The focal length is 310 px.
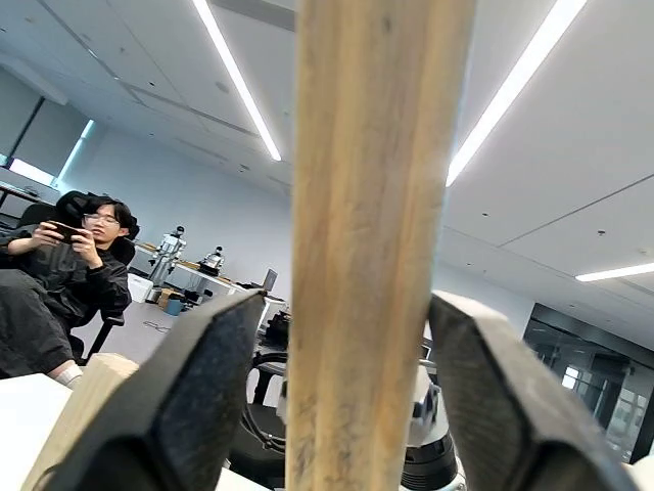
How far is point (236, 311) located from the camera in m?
0.077

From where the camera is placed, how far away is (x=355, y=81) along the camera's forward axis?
0.063 metres

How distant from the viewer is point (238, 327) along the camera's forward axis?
0.078 m

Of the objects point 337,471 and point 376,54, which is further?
point 337,471

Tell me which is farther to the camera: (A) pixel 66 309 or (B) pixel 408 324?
(A) pixel 66 309

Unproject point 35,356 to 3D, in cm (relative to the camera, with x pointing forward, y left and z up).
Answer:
(91.8, 90.4, -25.9)

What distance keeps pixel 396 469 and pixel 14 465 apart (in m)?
0.492

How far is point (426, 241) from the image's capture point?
82 millimetres

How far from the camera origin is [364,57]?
0.064 m

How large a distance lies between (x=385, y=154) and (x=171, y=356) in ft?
0.203

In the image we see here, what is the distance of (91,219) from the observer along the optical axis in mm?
1286

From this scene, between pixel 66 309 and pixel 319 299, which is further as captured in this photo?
pixel 66 309

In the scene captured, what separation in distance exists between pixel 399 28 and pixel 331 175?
0.031 m

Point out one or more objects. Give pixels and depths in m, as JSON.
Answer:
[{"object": "standing leg", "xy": [363, 205], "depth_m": 0.076}]

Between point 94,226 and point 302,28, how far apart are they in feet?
5.152

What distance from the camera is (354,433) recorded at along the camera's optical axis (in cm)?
9.3

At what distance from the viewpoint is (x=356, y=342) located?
85 mm

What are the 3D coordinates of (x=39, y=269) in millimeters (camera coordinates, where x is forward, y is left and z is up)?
(1111, 1074, 1)
